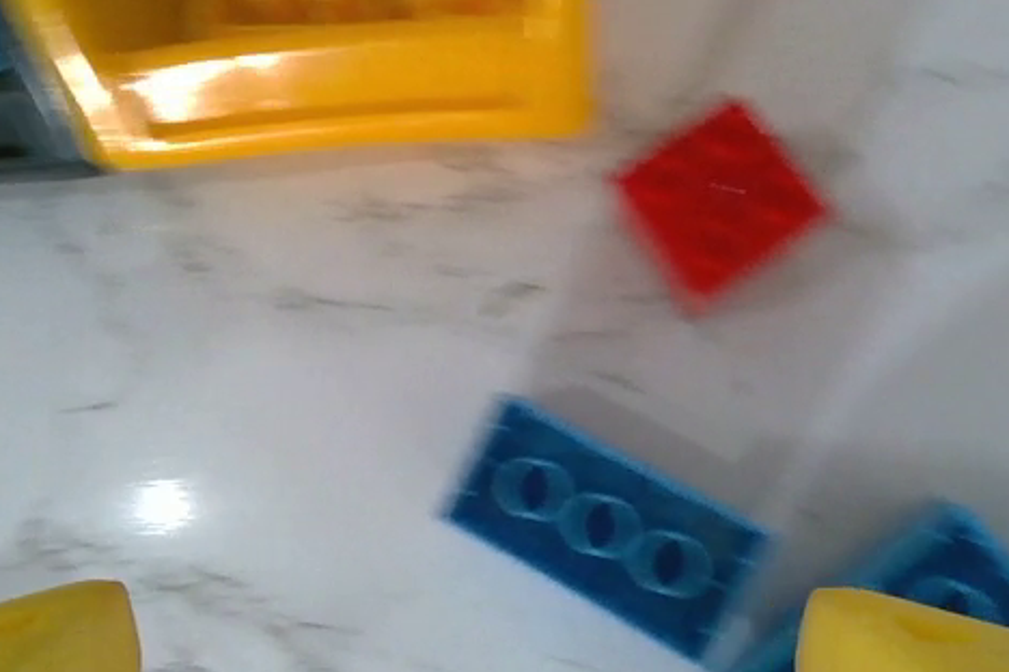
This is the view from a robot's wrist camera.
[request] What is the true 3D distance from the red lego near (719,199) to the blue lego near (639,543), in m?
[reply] 0.074 meters.
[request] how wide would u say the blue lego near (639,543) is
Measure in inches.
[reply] 1.2 inches.
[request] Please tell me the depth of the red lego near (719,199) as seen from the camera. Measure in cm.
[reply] 16.8 centimeters.
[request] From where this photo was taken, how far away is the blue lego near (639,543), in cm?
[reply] 18.0 centimeters.
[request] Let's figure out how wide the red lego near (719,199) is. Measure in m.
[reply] 0.032 meters.
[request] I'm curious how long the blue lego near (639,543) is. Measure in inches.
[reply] 2.4 inches.
